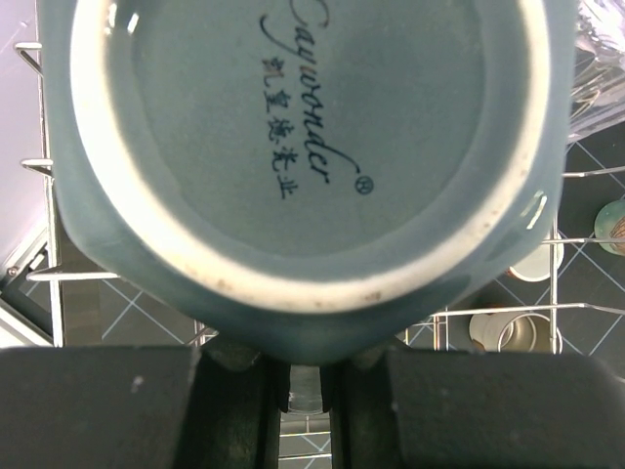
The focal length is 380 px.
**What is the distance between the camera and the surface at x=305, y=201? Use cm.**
6.9 cm

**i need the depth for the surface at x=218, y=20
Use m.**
0.068 m

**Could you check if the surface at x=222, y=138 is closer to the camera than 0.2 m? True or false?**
true

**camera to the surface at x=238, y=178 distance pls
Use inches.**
2.7 in

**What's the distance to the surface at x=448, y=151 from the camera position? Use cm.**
7.0 cm

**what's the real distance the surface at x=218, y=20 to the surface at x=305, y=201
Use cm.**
3.6 cm

